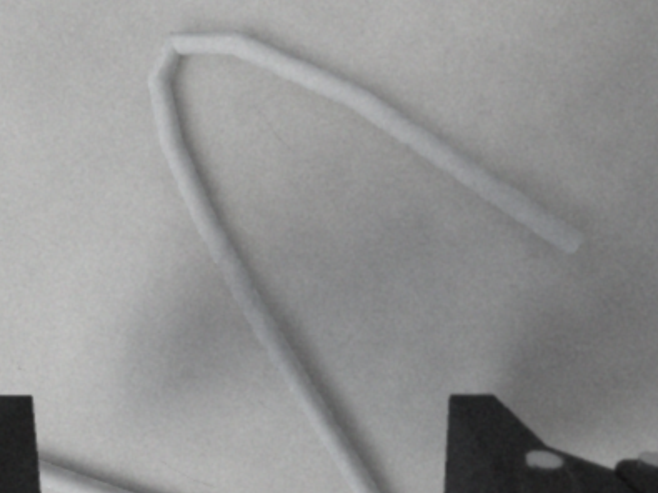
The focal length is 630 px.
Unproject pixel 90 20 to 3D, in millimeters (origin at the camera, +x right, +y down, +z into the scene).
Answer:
(-52, -49, 138)

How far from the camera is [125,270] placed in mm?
137

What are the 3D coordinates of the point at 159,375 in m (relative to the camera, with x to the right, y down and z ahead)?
(-0.037, 0.028, 0.135)

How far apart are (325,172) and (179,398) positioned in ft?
0.19

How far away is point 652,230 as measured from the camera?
0.12m

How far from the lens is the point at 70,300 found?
13.9 cm

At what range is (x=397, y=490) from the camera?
12.7 centimetres

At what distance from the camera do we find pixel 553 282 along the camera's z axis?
0.12 metres

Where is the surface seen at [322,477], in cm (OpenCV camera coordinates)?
(-0.1, 4.8, 12.9)

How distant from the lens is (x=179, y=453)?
134mm

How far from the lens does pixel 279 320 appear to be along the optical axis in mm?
131

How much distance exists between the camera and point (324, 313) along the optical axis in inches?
5.10

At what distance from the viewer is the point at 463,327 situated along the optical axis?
0.12 meters

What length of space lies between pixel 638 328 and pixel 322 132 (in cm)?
7.3

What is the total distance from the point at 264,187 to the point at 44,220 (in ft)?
0.17

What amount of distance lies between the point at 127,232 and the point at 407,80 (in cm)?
6.7
